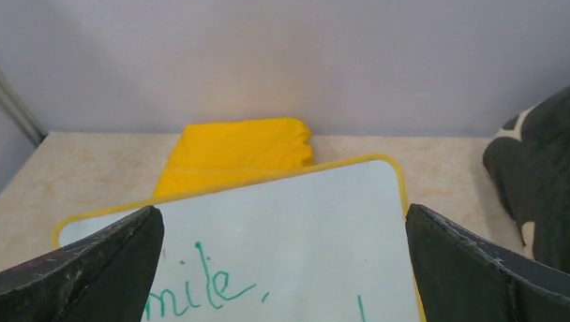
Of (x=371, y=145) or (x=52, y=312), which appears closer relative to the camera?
(x=52, y=312)

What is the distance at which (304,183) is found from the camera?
39.4 centimetres

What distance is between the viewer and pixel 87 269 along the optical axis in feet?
0.314

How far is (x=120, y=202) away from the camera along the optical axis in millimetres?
742

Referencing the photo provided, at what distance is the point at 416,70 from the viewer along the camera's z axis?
2.161 feet

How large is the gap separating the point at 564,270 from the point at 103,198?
2.347 ft

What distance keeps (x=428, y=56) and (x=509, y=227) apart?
28.9cm

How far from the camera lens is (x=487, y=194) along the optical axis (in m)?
0.637

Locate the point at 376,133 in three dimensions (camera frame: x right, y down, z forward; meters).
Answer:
(0.175, -0.053, 0.771)

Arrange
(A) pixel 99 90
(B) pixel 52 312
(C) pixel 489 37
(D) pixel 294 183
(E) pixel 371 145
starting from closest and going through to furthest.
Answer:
(B) pixel 52 312, (D) pixel 294 183, (C) pixel 489 37, (E) pixel 371 145, (A) pixel 99 90

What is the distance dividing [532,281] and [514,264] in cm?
1.2

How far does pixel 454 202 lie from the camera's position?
0.636 m

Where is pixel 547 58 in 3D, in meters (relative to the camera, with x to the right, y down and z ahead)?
(0.402, -0.157, 0.604)

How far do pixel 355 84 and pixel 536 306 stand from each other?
653mm

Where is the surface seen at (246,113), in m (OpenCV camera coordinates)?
(-0.075, -0.092, 0.791)

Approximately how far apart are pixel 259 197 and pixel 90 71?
1.828 ft

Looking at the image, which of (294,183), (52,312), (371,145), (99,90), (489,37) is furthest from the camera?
(99,90)

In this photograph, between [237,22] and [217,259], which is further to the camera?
[237,22]

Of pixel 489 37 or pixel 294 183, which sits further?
pixel 489 37

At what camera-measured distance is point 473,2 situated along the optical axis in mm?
563

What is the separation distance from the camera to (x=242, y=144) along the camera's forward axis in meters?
0.721

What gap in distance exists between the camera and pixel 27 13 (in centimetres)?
70.6

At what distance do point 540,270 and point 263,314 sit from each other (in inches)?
14.13
